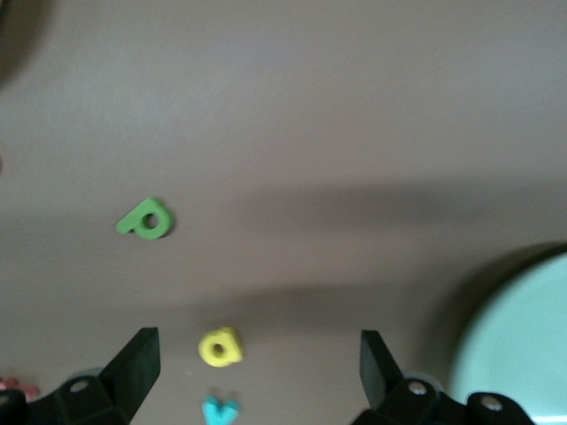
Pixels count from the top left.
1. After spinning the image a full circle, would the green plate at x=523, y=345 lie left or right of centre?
Right.
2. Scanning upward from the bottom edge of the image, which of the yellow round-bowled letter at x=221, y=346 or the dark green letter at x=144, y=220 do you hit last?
The dark green letter.
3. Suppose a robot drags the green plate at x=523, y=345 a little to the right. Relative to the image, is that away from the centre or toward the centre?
Away from the centre.
